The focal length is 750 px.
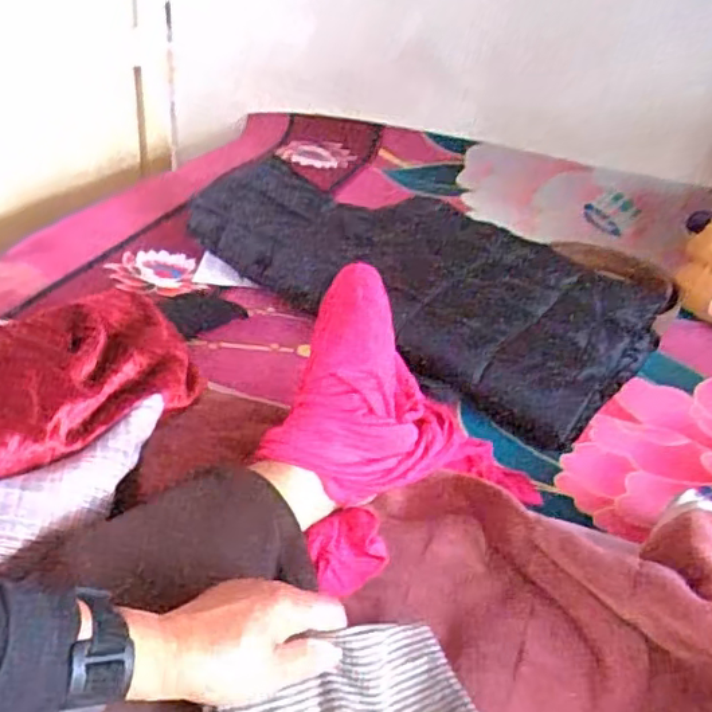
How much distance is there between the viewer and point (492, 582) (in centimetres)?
60.7

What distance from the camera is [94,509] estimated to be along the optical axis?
21.81 inches

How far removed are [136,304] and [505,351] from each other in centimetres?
41.2

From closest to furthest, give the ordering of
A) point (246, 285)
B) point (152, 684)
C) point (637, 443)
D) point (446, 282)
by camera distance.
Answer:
1. point (152, 684)
2. point (637, 443)
3. point (446, 282)
4. point (246, 285)

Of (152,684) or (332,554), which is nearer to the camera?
(152,684)

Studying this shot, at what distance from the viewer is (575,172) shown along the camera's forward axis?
1.264 metres

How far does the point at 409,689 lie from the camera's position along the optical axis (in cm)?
50.8

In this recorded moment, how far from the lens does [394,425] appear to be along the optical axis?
66.4 cm

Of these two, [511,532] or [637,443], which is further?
[637,443]

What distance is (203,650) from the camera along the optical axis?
42.1cm

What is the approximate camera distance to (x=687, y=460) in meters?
0.821

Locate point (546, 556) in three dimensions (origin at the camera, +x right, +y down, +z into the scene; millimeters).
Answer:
(154, 163, 606)

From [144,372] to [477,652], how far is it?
371 millimetres

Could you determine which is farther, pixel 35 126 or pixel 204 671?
pixel 35 126

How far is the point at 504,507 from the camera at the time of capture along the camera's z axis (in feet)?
2.152

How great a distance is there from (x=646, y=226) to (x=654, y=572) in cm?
85.7

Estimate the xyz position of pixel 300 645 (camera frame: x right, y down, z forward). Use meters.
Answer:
(-0.035, 0.180, 0.465)

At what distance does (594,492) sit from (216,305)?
531mm

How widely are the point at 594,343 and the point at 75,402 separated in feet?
1.892

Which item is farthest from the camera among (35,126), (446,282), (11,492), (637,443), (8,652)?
(35,126)

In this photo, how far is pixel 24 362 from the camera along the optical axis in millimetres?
565

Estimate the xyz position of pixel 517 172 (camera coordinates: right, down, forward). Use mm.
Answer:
(286, -324, 1323)

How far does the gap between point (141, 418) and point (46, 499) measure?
115mm
